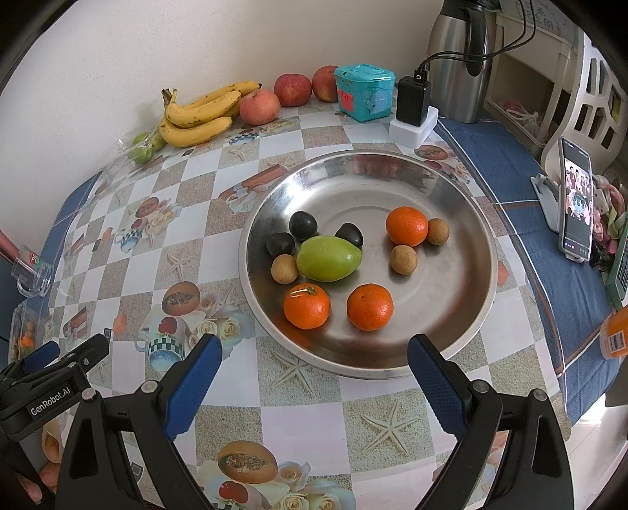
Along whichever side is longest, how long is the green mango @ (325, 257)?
Roughly 5.4cm.
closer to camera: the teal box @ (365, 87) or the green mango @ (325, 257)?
The green mango.
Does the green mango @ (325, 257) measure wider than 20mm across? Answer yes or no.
Yes.
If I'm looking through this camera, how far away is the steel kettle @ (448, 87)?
Roughly 29.7cm.
